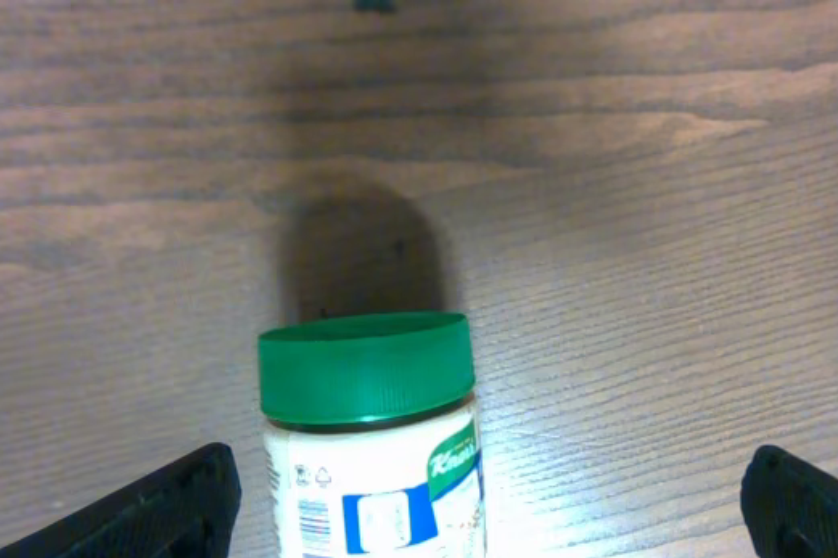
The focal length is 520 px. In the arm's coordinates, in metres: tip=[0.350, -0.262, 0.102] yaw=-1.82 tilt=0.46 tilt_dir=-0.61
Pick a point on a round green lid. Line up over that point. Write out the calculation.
Round green lid: pixel (362, 369)
Going straight down, the gripper lands at: (451, 408)
Gap right in the image ≈ -0.024 m
Gap up in the image ≈ 0.012 m
Image right, in the arm's axes = (cos(yaw), sin(yaw)) = (cos(-1.82), sin(-1.82)) = (-0.247, -0.969)
Image up, in the arm's axes = (-sin(yaw), cos(yaw)) = (0.969, -0.247)
Move = gap right * image right + gap up * image up = -0.024 * (-0.247, -0.969) + 0.012 * (0.969, -0.247) = (0.018, 0.020) m
New position = tip + move = (0.350, -0.262) + (0.018, 0.020) = (0.368, -0.242) m
Length of the move = sqrt(0.018^2 + 0.020^2) = 0.027 m
Lined up before moving (within 0.02 m)? 0.027 >= 0.02, so no
